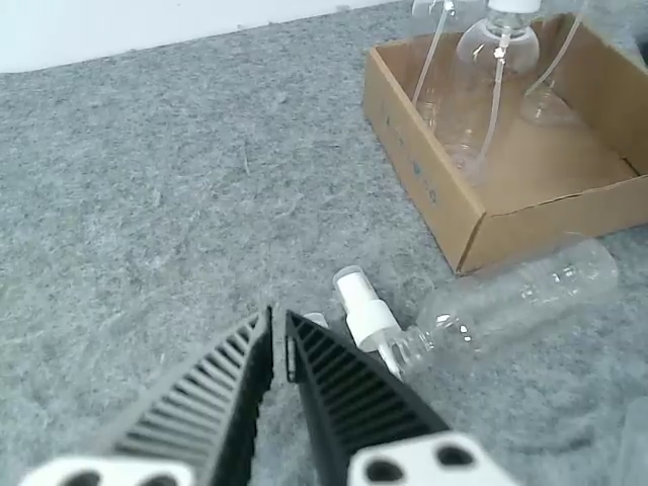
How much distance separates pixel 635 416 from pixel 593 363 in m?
0.026

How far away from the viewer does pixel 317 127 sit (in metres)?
0.306

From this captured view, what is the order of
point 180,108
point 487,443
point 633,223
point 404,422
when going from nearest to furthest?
point 404,422 < point 487,443 < point 633,223 < point 180,108

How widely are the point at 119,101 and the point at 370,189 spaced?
196mm

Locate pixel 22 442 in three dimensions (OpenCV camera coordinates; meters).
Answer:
(-0.130, 0.085, 0.197)

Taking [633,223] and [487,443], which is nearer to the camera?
[487,443]

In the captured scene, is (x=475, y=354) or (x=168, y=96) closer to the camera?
(x=475, y=354)

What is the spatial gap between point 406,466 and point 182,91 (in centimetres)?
32.3

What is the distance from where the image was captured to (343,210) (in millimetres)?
263

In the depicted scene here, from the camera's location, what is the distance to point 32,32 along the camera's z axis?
365mm

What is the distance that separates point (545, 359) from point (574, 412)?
0.94 inches

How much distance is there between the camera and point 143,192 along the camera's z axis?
276mm

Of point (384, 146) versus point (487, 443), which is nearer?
point (487, 443)

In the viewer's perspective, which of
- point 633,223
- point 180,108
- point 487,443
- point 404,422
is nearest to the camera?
point 404,422

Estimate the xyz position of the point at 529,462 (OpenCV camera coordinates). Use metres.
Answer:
(0.082, 0.086, 0.183)

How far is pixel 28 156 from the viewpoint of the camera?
0.977ft

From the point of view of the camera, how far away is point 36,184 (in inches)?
11.15

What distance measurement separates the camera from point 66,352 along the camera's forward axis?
0.729 feet

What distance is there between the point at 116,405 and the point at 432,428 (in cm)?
17.1

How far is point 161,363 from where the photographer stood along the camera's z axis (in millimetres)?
215

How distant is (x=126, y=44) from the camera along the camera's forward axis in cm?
39.6

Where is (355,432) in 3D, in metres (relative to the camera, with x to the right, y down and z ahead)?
(0.006, 0.034, 0.085)

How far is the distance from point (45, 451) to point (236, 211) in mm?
146
